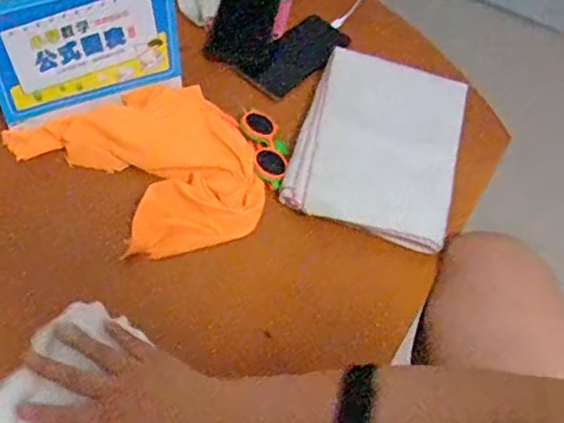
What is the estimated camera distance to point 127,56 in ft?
2.238

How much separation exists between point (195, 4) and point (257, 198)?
307 millimetres

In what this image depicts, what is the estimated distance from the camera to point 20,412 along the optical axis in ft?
1.626

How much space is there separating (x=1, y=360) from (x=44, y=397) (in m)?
0.102

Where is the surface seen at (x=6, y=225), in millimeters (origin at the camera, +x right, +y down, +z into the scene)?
(-295, 15, 641)

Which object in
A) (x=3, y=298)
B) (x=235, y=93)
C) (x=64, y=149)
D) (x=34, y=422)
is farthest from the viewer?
(x=235, y=93)

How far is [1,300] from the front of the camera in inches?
23.86

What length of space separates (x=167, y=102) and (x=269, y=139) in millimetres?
124

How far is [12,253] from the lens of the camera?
2.064 ft

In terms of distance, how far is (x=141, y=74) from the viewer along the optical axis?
70.7cm

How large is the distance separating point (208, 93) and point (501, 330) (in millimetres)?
427

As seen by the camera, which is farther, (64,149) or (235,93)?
(235,93)

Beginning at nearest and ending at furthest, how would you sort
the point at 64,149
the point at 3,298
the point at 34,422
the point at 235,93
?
the point at 34,422 → the point at 3,298 → the point at 64,149 → the point at 235,93

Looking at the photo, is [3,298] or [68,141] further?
[68,141]

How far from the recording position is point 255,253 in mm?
640

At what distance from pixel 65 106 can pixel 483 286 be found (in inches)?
19.33

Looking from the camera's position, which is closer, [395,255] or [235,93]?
[395,255]

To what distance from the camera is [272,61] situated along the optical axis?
2.611 ft

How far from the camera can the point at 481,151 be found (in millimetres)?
829

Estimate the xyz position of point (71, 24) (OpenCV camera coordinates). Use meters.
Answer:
(-0.217, -0.192, 0.621)

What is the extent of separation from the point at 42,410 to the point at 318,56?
0.519 metres

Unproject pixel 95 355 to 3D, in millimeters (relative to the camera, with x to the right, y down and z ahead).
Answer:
(-158, 122, 515)

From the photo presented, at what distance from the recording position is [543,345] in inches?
24.88
